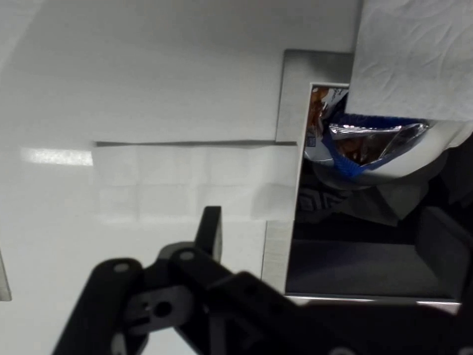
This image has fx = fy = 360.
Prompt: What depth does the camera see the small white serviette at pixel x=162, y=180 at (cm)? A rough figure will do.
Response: Estimated at 23 centimetres.

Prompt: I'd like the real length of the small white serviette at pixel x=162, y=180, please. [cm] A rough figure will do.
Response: 13 centimetres, roughly.

